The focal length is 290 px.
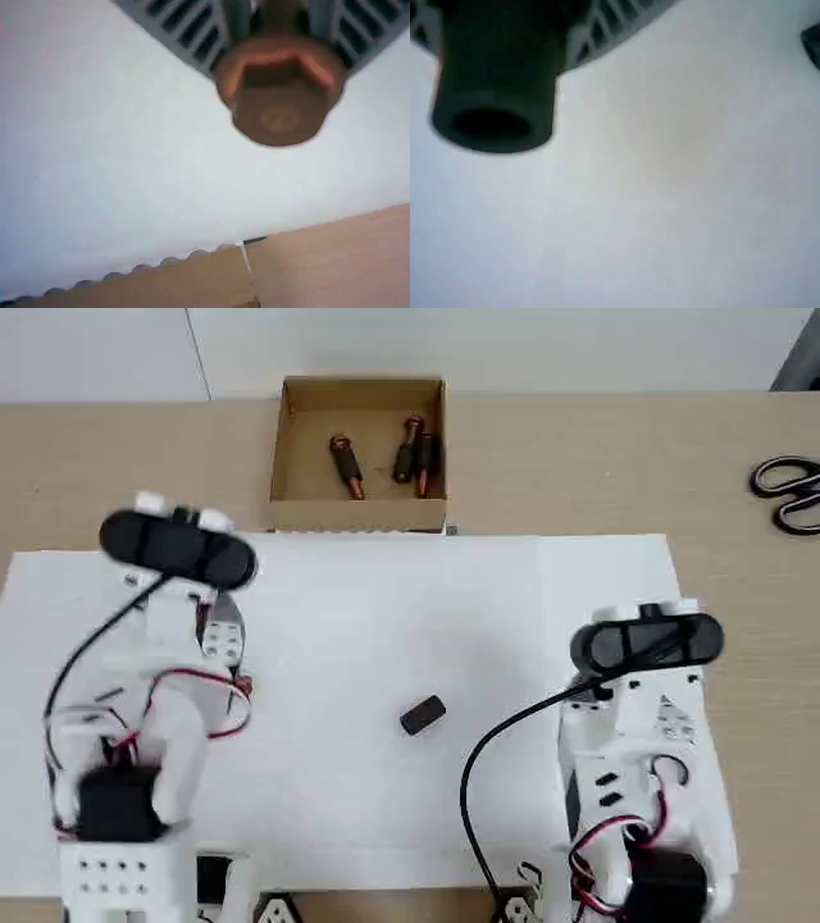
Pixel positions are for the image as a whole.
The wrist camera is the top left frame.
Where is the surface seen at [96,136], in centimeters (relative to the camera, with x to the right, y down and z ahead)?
(-10.9, -1.5, 31.3)

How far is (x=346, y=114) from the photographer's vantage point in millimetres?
301

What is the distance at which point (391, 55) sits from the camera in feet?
1.058

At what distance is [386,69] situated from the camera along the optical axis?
31.8cm

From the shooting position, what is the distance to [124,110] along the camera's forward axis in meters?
0.323

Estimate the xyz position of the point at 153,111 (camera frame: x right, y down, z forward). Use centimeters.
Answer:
(-4.8, -4.2, 32.0)

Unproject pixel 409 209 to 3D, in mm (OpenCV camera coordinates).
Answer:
(184, 52, 254)

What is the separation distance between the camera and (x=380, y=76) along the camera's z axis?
0.315 m

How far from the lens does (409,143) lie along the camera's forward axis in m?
0.282

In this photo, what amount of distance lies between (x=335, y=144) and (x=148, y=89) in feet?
0.676

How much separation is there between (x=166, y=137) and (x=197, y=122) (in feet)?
0.120

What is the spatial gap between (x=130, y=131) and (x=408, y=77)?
0.303 m

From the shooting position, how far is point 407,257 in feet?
0.780

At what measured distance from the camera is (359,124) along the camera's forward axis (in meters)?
0.295

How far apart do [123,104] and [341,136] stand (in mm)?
230

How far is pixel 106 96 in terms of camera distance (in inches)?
13.02

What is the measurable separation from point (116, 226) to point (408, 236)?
253 millimetres
